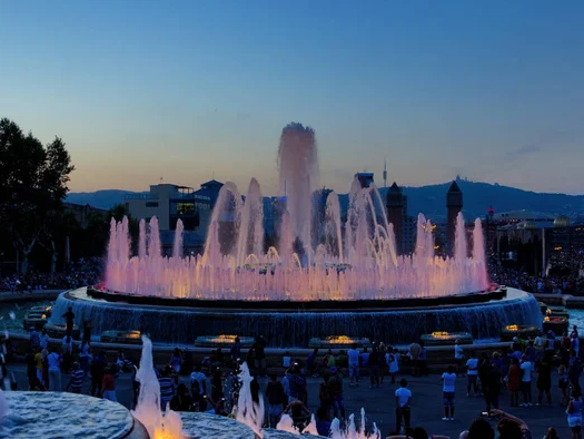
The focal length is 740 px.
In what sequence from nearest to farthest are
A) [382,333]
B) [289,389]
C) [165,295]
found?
1. [289,389]
2. [382,333]
3. [165,295]

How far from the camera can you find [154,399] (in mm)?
11866

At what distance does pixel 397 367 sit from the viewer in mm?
19208

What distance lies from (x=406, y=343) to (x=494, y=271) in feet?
144

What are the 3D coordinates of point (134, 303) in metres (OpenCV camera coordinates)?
(-5.53, 2.94, 25.91)

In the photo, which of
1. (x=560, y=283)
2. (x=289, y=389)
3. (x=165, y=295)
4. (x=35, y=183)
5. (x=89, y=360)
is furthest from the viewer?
(x=35, y=183)

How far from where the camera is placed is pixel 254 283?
28906mm

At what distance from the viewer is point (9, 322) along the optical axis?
32498 millimetres

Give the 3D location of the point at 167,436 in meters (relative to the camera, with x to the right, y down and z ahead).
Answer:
(-1.07, 1.85, 6.34)

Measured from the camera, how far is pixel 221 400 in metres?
14.4

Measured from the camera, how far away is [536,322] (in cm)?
2733

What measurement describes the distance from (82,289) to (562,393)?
22.0m

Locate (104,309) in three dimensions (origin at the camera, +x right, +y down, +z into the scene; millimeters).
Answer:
(-6407, 3053, 25252)

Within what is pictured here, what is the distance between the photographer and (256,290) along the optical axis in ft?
94.7

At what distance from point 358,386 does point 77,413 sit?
13644mm

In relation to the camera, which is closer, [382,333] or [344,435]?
[344,435]

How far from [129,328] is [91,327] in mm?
1752

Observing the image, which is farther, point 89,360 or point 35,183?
point 35,183

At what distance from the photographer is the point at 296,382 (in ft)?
50.9

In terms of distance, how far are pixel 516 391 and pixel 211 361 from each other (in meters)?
7.36

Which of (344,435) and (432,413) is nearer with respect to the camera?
(344,435)

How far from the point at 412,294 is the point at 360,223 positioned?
41.9 feet

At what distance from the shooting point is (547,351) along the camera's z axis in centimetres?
1933
